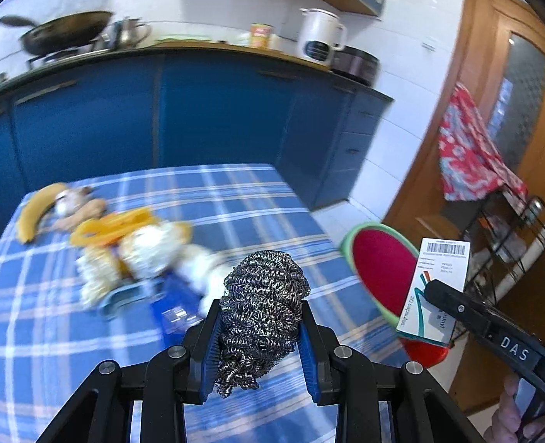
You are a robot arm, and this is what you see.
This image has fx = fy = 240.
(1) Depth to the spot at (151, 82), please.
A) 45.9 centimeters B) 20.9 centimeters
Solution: A
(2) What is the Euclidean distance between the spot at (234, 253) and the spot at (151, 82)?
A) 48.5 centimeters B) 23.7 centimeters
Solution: A
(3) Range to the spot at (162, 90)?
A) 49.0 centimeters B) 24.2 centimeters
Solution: A
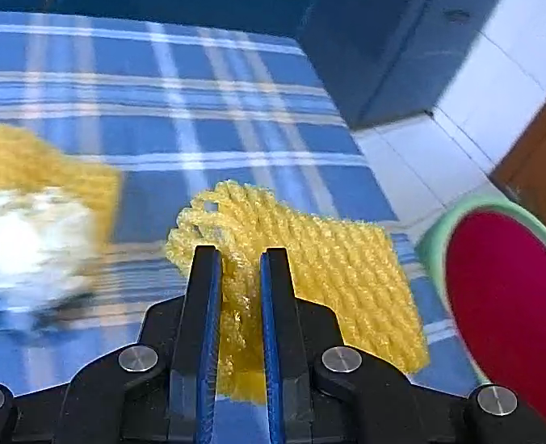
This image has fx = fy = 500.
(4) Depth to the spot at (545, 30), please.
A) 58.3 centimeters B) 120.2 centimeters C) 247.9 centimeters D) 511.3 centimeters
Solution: B
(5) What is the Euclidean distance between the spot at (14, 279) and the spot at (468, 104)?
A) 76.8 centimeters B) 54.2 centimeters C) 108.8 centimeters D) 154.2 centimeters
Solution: D
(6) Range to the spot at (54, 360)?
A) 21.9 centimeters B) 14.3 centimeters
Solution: A
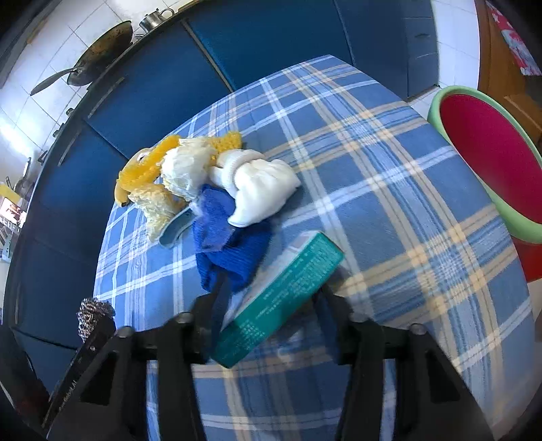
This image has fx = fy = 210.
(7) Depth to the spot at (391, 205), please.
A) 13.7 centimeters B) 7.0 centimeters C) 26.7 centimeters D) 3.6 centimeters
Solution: A
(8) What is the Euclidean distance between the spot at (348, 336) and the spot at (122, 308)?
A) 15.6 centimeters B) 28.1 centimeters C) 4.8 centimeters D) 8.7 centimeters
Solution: B
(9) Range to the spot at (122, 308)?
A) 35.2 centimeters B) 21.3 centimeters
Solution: B
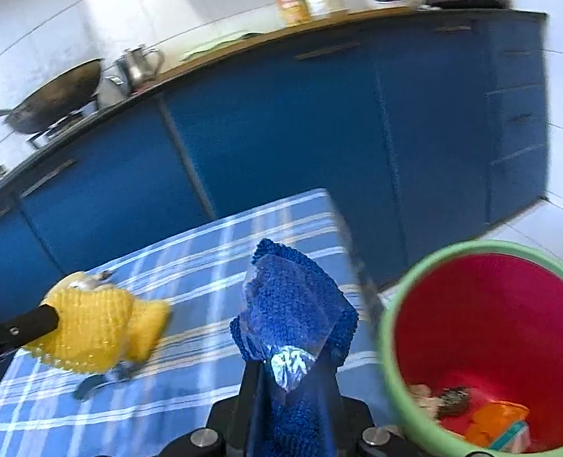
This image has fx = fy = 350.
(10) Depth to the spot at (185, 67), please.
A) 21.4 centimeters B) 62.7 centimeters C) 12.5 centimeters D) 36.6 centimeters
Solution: B
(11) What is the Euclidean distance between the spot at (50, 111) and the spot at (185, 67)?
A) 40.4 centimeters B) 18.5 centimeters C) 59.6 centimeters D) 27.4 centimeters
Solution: A
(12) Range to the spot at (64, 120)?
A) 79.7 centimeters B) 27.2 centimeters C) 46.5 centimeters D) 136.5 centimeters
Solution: A
